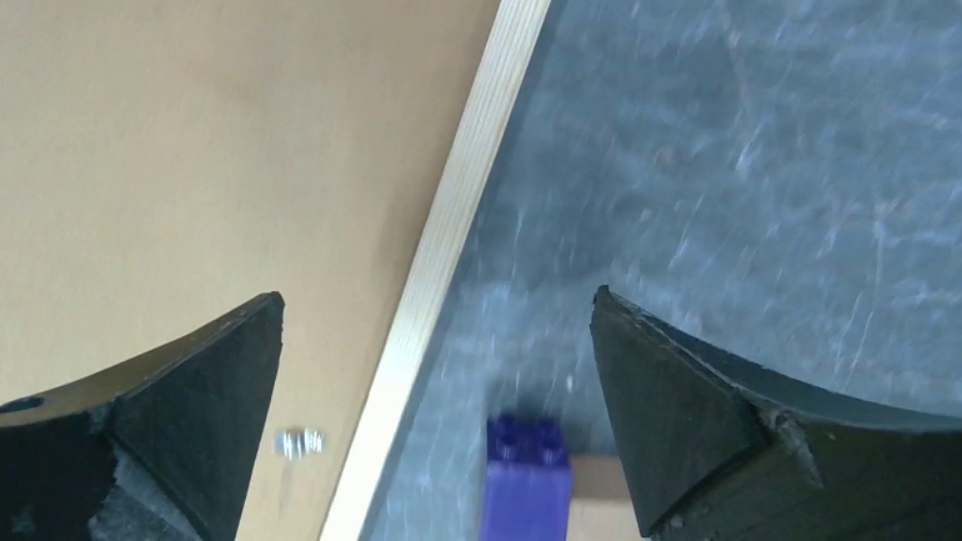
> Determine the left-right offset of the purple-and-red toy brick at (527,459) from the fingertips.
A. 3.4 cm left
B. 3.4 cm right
B. 3.4 cm right
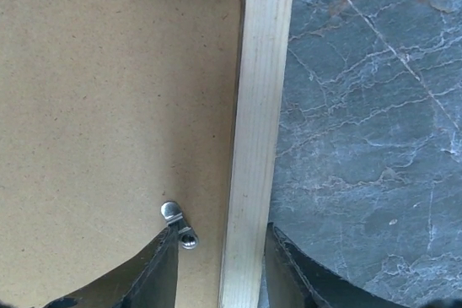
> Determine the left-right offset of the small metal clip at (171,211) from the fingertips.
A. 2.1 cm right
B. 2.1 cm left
B. 2.1 cm left
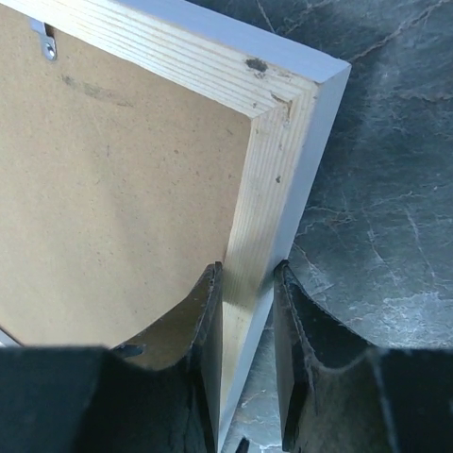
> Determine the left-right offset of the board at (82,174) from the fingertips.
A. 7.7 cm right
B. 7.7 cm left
B. 7.7 cm left
